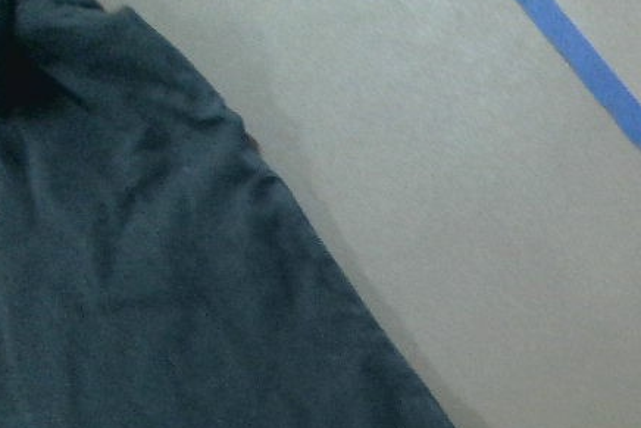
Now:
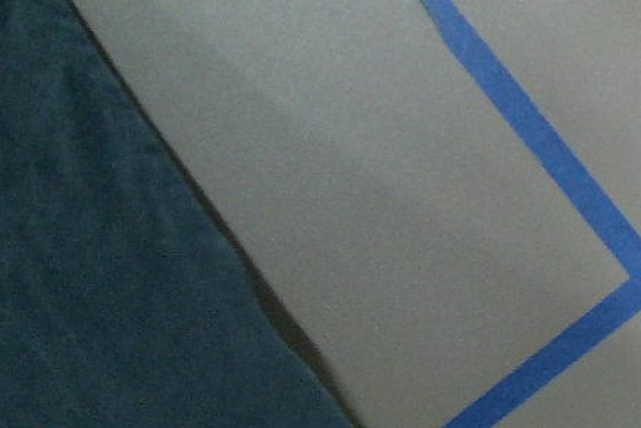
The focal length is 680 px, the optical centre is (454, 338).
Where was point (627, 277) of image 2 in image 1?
out of view
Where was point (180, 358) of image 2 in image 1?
out of view
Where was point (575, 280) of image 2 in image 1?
out of view
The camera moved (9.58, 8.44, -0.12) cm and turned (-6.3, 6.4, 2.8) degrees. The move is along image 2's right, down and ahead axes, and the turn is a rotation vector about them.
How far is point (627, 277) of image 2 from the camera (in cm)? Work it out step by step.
Match in image 1: out of view, so can't triangulate
Depth ≈ 21.5 cm
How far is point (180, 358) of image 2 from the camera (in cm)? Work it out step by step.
Match in image 1: out of view, so can't triangulate
Depth ≈ 21.8 cm
